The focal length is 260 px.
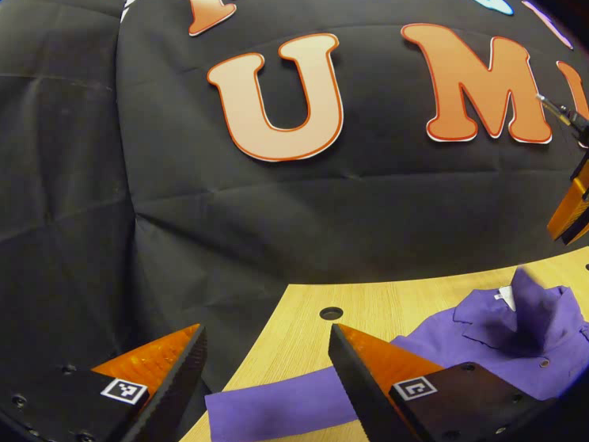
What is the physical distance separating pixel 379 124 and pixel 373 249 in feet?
1.116

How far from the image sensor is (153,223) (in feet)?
2.249

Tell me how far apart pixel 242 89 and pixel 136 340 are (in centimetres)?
86.0

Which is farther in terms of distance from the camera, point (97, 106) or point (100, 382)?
point (97, 106)

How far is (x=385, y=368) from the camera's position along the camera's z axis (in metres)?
0.094

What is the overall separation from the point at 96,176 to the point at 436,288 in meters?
0.957

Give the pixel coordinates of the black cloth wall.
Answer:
(19, 188)

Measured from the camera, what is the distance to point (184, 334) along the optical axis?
0.417 ft

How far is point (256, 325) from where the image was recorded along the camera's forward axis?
2.394 ft

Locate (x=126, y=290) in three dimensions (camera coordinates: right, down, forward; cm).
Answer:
(-48.0, 23.3, 59.0)

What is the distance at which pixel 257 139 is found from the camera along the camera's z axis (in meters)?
0.565

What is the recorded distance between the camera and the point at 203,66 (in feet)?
1.697

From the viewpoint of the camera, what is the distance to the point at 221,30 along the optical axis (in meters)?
0.464

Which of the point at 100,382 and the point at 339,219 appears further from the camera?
the point at 339,219

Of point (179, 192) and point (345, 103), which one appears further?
point (179, 192)

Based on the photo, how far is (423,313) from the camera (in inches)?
19.15

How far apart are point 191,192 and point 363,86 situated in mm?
530

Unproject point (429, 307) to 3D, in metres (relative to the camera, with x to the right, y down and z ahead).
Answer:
(0.320, 0.226, 0.500)
